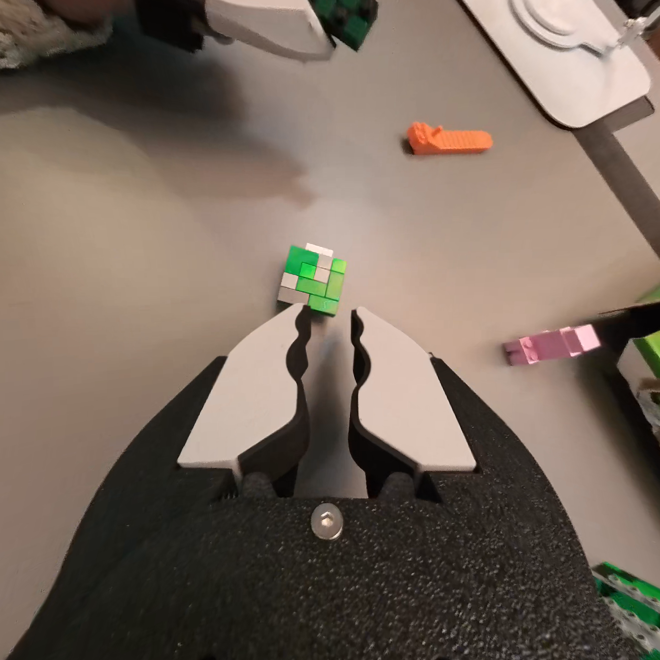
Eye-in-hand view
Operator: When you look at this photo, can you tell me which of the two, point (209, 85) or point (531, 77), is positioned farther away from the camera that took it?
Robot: point (531, 77)
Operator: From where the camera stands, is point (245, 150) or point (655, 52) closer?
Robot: point (245, 150)
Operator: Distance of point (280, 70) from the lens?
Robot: 194 mm
